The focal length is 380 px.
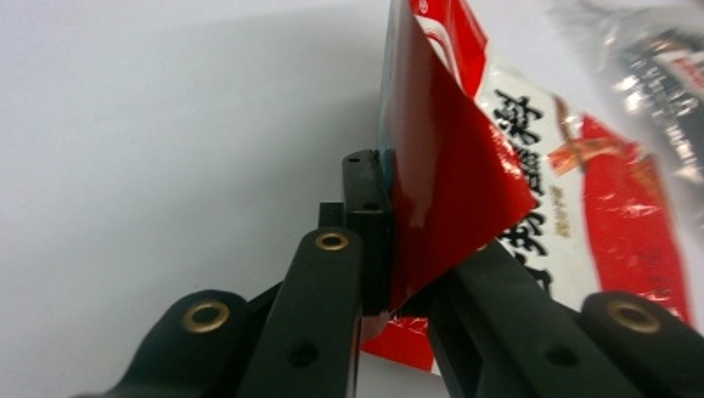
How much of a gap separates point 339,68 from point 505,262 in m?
0.14

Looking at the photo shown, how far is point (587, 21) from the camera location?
10.39 inches

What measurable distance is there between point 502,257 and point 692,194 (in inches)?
8.09

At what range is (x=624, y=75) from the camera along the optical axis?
9.28 inches

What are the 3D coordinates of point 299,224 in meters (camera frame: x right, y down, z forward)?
(-0.020, 0.010, 0.145)

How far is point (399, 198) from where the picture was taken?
88mm

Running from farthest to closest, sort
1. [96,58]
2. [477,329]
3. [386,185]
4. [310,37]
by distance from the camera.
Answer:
[310,37] > [96,58] > [386,185] > [477,329]

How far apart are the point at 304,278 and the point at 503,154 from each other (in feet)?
0.13

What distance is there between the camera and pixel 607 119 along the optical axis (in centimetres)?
22.7

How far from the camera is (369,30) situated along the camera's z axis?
0.21 m

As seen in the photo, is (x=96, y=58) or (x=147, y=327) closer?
(x=147, y=327)

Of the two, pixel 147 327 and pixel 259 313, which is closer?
pixel 259 313

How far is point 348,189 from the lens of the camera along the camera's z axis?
0.10 m

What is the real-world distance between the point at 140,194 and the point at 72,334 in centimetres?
4.9

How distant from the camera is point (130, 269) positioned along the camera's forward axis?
0.401 ft

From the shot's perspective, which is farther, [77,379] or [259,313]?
[77,379]

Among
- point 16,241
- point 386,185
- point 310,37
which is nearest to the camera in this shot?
point 386,185

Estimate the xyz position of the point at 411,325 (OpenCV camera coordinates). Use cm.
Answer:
(1.8, 3.8, 11.2)

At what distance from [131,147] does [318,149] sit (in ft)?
0.24

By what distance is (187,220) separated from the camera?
0.441ft

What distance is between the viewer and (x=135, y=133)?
14.6 centimetres

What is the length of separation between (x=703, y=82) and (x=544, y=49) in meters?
0.10

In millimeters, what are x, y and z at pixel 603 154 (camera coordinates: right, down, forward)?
(118, -21, 176)
